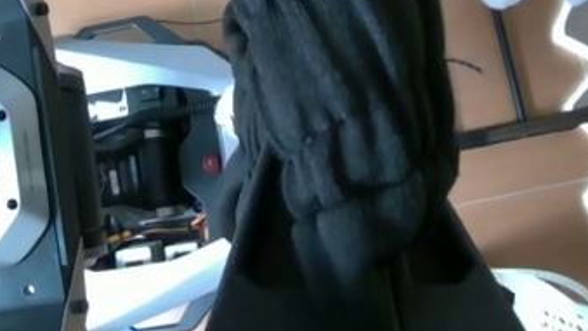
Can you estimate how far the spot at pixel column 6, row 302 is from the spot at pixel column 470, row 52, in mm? 1075
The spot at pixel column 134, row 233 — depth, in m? 1.024
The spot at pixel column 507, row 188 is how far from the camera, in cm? 122.5
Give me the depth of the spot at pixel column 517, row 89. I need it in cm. 119.3
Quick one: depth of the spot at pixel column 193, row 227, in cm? 104.0
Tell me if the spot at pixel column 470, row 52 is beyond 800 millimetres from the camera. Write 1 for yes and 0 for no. 1
